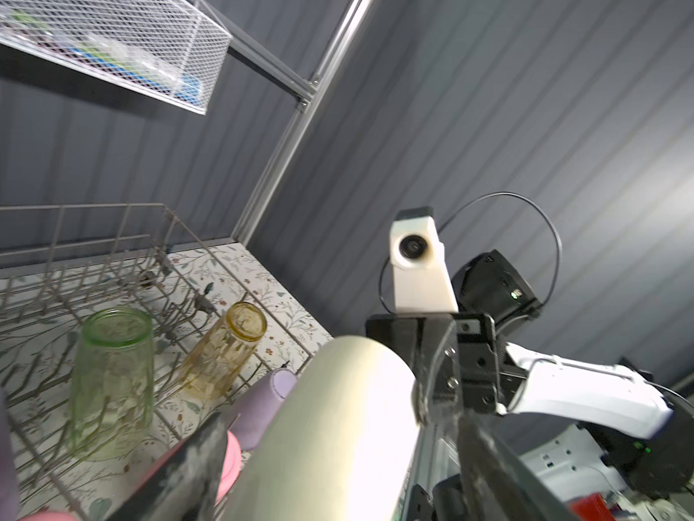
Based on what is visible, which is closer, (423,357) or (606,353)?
(423,357)

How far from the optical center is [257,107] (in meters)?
0.666

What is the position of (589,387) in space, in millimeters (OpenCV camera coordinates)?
(264, 130, 324)

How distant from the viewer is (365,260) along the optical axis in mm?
793

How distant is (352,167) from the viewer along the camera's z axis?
76.8cm

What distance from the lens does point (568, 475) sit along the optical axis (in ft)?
1.275

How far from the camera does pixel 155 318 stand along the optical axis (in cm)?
52.2

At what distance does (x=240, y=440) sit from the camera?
0.406 m

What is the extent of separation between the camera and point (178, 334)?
53.0 cm

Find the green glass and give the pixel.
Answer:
(111, 375)

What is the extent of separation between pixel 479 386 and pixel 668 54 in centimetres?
70.4

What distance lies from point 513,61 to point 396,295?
63.4 centimetres

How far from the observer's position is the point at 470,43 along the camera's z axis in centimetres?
62.9

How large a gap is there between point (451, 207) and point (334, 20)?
495 mm

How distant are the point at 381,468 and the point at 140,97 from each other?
0.584 metres

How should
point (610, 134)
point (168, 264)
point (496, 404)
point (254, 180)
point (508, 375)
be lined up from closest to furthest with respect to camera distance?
point (496, 404), point (508, 375), point (168, 264), point (610, 134), point (254, 180)

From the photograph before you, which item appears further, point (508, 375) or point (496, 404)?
point (508, 375)

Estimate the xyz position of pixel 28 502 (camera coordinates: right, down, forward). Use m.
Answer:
(-0.327, 0.232, 0.291)
